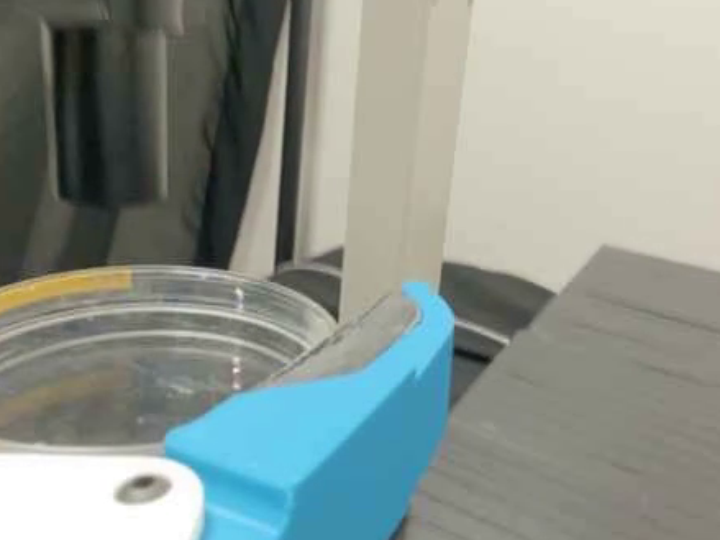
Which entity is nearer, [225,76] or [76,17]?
[76,17]

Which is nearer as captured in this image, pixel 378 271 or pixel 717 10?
pixel 378 271

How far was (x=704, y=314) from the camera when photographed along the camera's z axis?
0.574 metres

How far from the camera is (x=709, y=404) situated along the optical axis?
1.412ft

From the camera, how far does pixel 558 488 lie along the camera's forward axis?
339mm

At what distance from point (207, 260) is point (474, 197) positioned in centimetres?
54.3

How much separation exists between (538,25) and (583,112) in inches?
5.41

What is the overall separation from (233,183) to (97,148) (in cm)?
102.4

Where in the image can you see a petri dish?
[115,386]

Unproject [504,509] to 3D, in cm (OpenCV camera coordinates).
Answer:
(6.2, 10.2, 32.3)

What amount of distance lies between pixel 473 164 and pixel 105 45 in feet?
2.853

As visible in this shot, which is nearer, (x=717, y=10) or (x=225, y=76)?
(x=717, y=10)

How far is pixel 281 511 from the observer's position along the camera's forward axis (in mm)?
69

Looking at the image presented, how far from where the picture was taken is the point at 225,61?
1272 millimetres

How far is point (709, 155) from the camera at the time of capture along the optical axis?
954 mm

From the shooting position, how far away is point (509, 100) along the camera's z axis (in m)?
1.069

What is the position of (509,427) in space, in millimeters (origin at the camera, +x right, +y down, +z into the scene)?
(77, 81, 384)

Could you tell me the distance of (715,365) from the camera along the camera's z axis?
1.591ft
